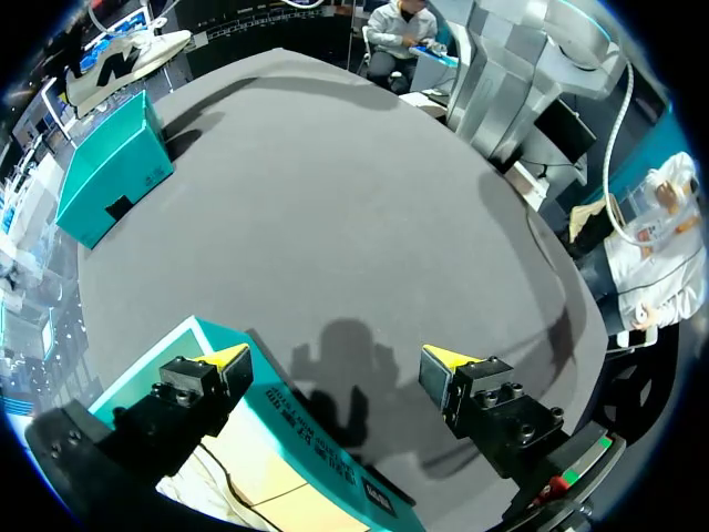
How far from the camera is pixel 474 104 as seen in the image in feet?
1.888

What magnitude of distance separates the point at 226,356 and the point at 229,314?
23.5 centimetres

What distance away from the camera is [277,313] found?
30.1 cm

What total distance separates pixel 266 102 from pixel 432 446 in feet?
2.627

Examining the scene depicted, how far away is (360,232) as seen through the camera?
35.4 cm

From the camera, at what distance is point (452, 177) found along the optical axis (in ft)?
1.366

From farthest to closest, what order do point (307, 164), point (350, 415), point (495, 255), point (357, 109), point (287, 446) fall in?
point (357, 109), point (307, 164), point (495, 255), point (350, 415), point (287, 446)

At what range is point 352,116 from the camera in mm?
469

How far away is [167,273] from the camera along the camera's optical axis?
305 millimetres

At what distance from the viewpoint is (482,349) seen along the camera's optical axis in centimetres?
29.7

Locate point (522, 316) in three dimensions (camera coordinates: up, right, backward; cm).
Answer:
(-9.0, 30.7, -32.0)

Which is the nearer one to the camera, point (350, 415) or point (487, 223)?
point (350, 415)

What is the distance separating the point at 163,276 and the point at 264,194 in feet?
0.740

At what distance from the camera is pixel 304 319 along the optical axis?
0.300m

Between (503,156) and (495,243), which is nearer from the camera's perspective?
(495,243)

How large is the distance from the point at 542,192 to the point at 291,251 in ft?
3.626

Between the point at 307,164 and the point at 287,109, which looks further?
the point at 287,109

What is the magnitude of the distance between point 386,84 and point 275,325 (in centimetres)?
174.8

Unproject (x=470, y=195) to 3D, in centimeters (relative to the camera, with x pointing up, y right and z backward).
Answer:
(13.8, 24.3, -40.3)

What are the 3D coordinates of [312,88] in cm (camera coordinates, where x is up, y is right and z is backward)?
(50.2, -9.7, -52.1)

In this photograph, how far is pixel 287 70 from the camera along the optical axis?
0.577 m

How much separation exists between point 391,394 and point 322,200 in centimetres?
30.9

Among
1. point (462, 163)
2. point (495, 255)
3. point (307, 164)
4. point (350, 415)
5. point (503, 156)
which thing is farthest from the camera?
point (503, 156)
